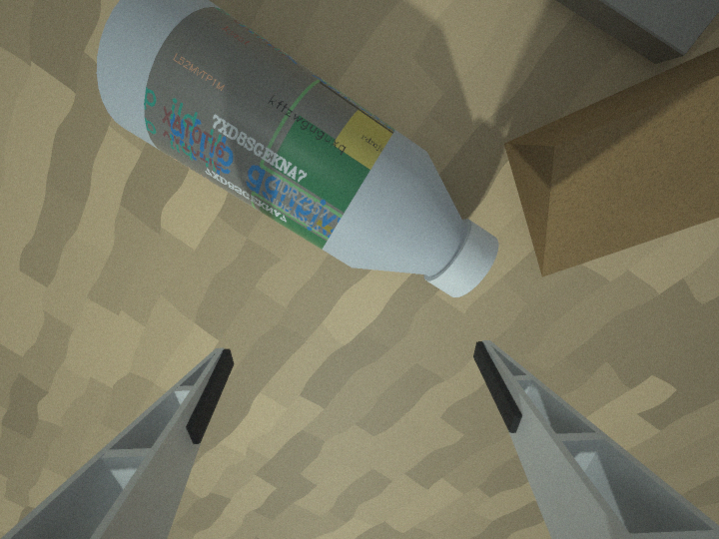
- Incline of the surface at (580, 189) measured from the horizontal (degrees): 34 degrees
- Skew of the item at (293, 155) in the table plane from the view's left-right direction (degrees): 32 degrees
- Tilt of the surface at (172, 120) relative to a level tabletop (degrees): 17 degrees
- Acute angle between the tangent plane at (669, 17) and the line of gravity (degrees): 90 degrees
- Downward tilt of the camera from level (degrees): 67 degrees
